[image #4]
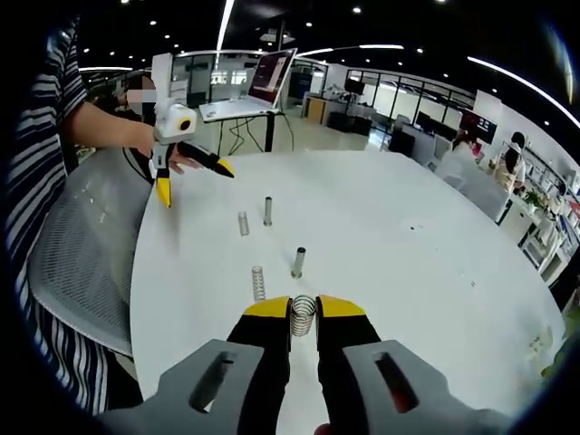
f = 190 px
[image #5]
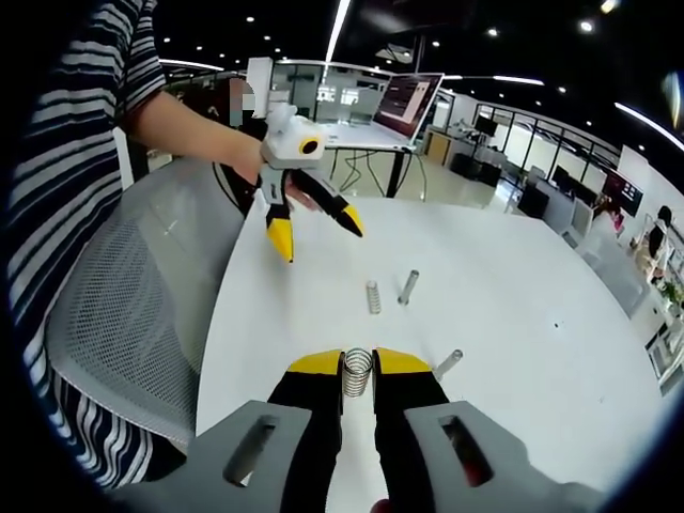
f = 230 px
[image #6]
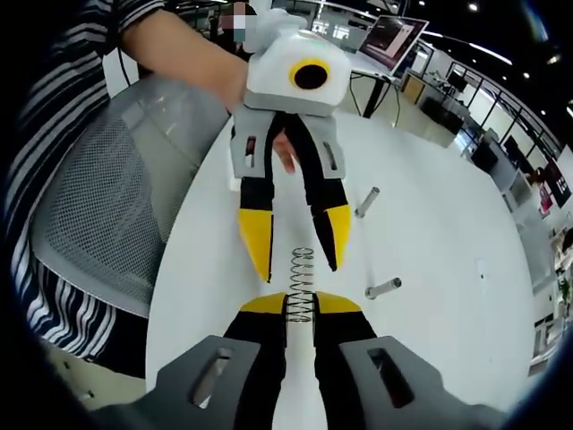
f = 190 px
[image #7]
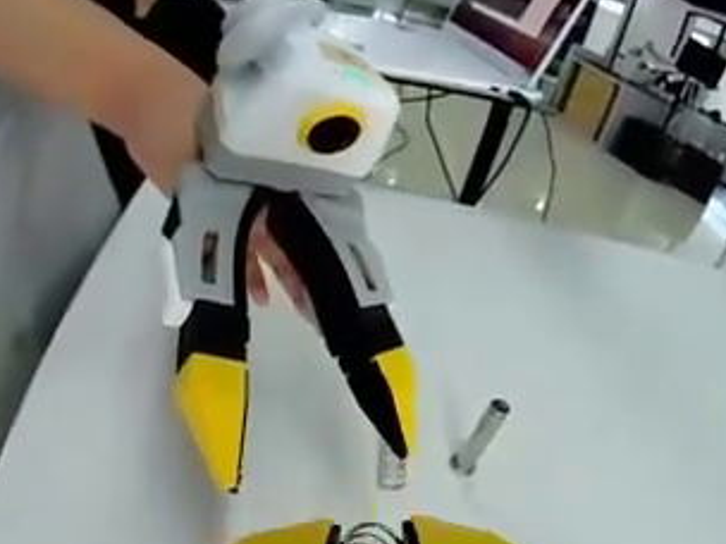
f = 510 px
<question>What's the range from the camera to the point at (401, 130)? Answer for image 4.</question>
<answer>About 14 ft.</answer>
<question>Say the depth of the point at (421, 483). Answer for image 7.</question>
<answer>About 1 ft.</answer>
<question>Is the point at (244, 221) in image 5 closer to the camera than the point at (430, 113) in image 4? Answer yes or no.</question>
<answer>Yes.</answer>
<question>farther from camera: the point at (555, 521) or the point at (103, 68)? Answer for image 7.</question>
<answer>The point at (555, 521).</answer>
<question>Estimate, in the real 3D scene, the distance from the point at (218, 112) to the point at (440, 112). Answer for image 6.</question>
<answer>About 17 ft.</answer>
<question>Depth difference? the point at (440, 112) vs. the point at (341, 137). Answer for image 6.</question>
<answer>About 9 ft.</answer>
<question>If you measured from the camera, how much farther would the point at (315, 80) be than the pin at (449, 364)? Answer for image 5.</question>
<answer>About 14 ft.</answer>
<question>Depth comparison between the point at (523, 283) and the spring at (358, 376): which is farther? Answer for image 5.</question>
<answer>The point at (523, 283).</answer>
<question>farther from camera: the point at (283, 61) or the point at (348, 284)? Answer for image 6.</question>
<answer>The point at (348, 284).</answer>
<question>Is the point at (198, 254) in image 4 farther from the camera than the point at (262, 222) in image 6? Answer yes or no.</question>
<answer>Yes.</answer>
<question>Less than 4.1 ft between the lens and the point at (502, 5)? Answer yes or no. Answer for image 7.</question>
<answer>Yes.</answer>
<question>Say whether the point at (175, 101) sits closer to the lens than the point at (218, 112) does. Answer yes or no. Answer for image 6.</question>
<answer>Yes.</answer>
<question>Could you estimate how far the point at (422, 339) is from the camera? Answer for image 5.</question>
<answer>About 1 ft.</answer>
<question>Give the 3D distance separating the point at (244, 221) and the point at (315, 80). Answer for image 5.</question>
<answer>About 19 ft.</answer>
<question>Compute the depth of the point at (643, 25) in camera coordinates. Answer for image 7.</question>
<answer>About 16 ft.</answer>
